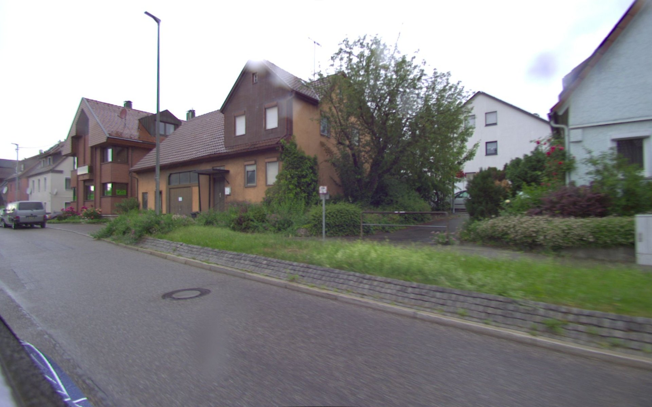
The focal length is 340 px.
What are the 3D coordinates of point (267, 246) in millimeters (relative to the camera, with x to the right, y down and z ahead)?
(-1386, 1115, 8809)

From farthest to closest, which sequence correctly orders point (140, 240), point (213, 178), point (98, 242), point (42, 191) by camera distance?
1. point (42, 191)
2. point (213, 178)
3. point (98, 242)
4. point (140, 240)

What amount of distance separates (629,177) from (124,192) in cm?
3187

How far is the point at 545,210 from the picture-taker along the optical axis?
880 centimetres

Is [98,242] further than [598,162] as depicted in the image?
Yes

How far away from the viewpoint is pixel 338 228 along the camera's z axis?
13.3 meters

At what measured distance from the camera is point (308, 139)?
1692 centimetres

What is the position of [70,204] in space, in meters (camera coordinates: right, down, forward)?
(-28.66, 0.21, 38.74)

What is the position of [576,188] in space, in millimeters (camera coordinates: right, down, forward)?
(5978, -324, 7934)

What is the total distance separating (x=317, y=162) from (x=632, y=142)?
11825 millimetres

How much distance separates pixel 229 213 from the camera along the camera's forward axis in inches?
630

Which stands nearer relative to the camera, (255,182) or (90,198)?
(255,182)

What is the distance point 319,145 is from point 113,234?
10.5m

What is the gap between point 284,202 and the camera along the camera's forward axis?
15102mm

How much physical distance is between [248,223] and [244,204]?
1427 millimetres

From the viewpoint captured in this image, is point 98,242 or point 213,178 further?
point 213,178

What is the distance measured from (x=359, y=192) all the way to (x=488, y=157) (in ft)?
68.4

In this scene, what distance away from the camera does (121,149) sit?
28749mm

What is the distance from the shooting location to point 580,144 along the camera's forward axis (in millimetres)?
9204

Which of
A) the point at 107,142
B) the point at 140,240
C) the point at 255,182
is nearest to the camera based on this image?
the point at 140,240

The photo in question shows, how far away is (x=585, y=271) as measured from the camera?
4664mm

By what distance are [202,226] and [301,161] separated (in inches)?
212

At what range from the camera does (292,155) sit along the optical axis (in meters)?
15.7
